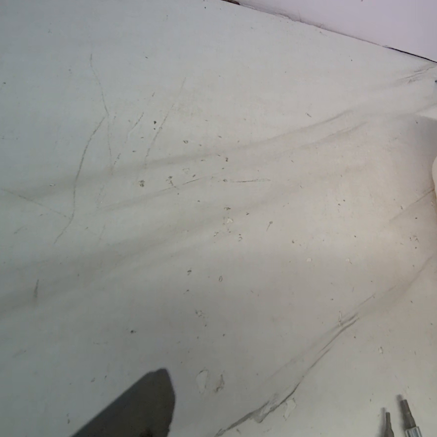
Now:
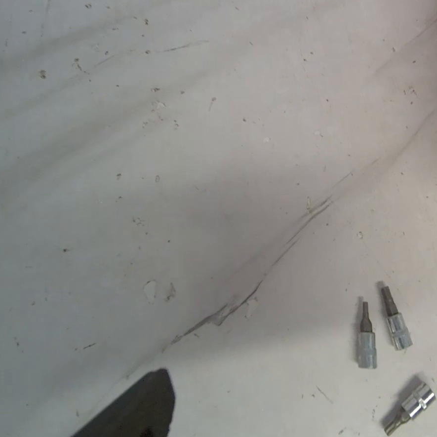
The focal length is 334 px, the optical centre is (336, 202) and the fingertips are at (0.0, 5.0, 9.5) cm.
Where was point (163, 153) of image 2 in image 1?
[227, 258]
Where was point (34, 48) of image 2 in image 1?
[139, 163]
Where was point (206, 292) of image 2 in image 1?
[251, 388]
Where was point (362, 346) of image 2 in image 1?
out of view
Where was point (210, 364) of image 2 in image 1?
out of view
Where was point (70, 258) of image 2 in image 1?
[135, 340]
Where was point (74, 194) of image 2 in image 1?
[149, 282]
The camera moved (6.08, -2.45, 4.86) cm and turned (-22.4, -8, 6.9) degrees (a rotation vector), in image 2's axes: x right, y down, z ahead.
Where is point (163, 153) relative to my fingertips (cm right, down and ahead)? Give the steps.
In image 1: (227, 258)
Lens distortion: small
Without the rotation = (227, 258) rotated by (22.4, 8, -6.9) degrees = (276, 136)
Disparity in x = 276 - 163 = 113 px
Pixels from centre = 276 - 336 = -60 px
Depth = (focal length * move right - pixels from centre * move ahead) / disparity = (334 * 6.08 - (-60) * 4.86) / 113 = (2030.72 - (-291.6)) / 113 = 2322.32 / 113 = 20.6 cm
Right of the camera ~ -10.7 cm
Down from the camera ~ -2.8 cm
From the fingertips = (right, down, depth) - fingertips = (-10.7, -2.8, 20.6) - (0.0, 5.0, 9.5) = (-10.7, -7.8, 11.1) cm
Between the fingers? no
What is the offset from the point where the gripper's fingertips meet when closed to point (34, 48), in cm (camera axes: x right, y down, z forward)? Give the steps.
In image 1: (139, 163)
Lens distortion: small
Without the rotation = (139, 163) rotated by (22.4, 8, -6.9) degrees = (168, 49)
Disparity in x = 168 - 34 = 134 px
Pixels from centre = 168 - 336 = -168 px
Depth = (focal length * move right - pixels from centre * move ahead) / disparity = (334 * 6.08 - (-168) * 4.86) / 134 = (2030.72 - (-816.48)) / 134 = 2847.2 / 134 = 21.2 cm
Right of the camera ~ -19.2 cm
Down from the camera ~ -9.2 cm
From the fingertips = (right, down, depth) - fingertips = (-19.2, -9.2, 21.2) - (0.0, 5.0, 9.5) = (-19.2, -14.2, 11.7) cm
Between the fingers? no
